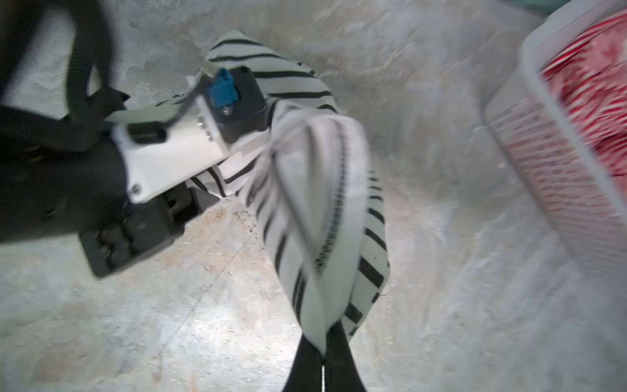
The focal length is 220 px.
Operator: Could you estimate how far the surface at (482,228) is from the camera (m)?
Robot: ~0.301 m
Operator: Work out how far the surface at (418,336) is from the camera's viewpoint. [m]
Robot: ~0.278 m
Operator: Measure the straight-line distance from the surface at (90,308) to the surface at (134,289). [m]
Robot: ~0.049 m
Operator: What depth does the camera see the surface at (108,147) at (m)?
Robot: ~0.123 m
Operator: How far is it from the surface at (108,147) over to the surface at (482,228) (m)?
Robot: ~0.389 m
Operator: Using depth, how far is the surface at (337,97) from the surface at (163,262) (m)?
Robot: ~0.296 m
